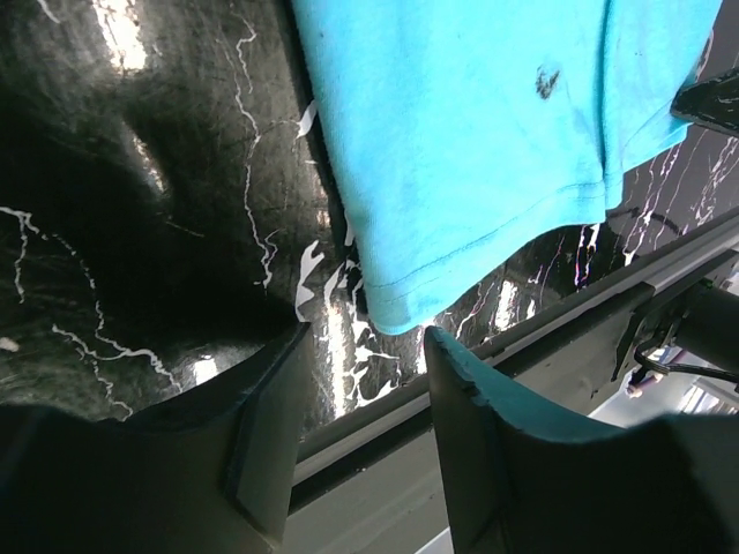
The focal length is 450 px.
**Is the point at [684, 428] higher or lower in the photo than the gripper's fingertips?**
Lower

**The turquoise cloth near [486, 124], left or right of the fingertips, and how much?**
Right by 4.1 centimetres

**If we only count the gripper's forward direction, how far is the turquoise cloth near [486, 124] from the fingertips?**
5.8 centimetres

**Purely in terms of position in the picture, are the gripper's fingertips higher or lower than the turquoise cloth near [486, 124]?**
Lower

